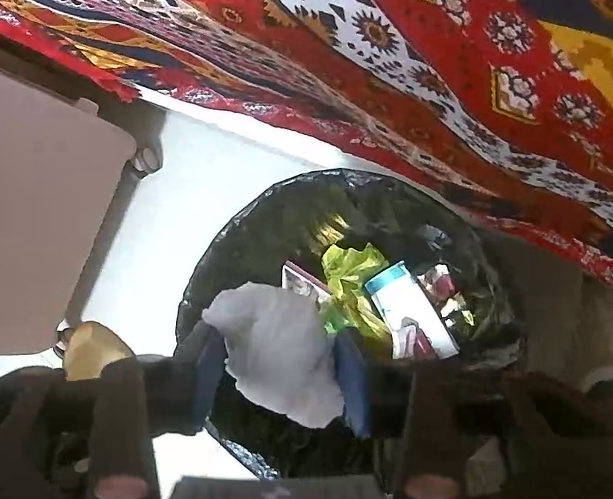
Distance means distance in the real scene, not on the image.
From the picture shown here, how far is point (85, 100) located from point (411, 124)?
75.0 centimetres

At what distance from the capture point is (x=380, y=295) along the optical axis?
22.36 inches

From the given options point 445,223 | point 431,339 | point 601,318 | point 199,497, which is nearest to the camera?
point 199,497

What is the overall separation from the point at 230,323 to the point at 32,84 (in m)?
0.744

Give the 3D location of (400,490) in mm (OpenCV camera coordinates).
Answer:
(12, 30, 60)

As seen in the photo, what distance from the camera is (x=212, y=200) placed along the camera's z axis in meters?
0.933

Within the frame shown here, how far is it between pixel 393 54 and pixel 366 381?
0.369ft

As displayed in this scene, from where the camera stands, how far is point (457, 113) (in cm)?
17.7

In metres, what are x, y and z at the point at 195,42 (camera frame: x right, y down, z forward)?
(-0.055, -0.102, 0.246)

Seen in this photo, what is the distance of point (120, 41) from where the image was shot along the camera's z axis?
0.968 ft

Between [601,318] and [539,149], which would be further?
[601,318]

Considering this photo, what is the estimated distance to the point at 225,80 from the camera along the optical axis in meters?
0.299

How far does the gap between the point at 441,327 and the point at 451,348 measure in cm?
2.6

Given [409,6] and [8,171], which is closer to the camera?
[409,6]

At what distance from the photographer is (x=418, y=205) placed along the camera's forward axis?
427mm

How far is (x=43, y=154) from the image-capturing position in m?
0.767

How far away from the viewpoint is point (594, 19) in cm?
13.2

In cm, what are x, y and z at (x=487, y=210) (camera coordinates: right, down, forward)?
(10.1, -2.0, 28.5)

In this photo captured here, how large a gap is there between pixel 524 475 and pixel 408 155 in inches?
8.21

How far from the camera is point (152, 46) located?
0.968ft

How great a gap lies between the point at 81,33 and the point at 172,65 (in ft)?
0.216

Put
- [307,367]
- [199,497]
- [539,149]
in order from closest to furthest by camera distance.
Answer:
[199,497] → [307,367] → [539,149]

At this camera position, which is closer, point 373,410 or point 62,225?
point 373,410
